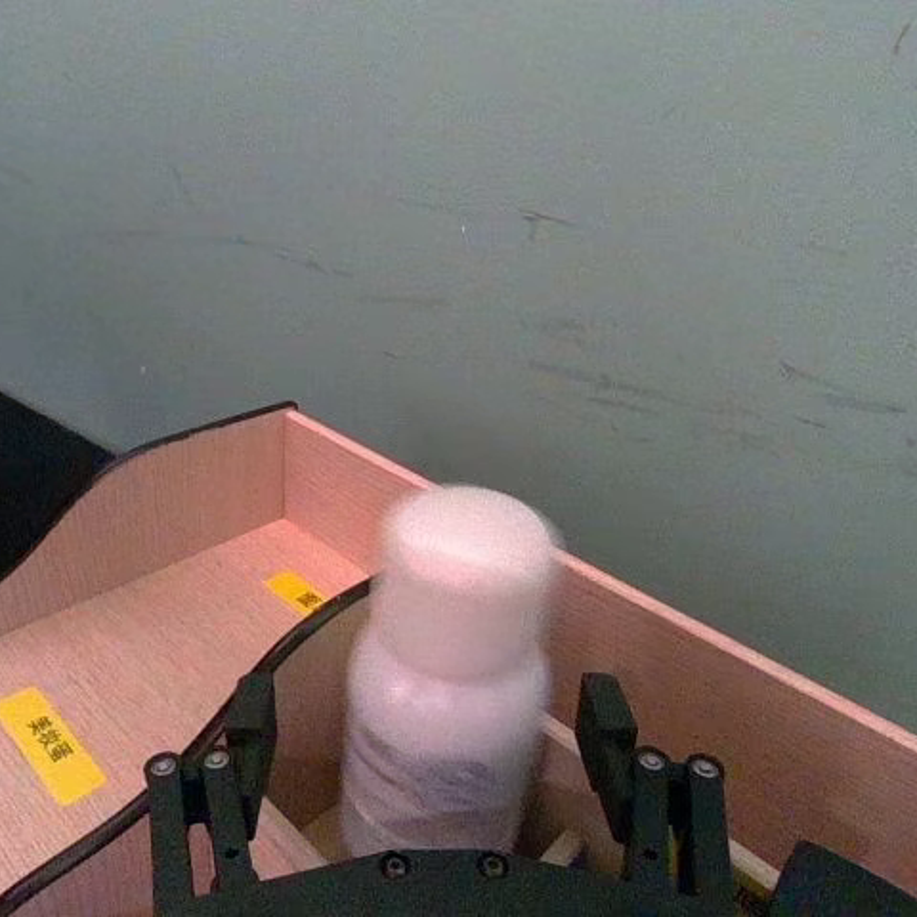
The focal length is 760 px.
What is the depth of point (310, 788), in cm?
23.9
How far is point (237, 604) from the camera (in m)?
0.291
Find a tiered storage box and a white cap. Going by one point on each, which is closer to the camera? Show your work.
Tiered storage box: pixel (130, 669), depth ≈ 25.6 cm
White cap: pixel (446, 669), depth ≈ 14.4 cm
Compare the depths: 14.4 < 25.6
Answer: white cap
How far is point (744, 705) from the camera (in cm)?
20.7
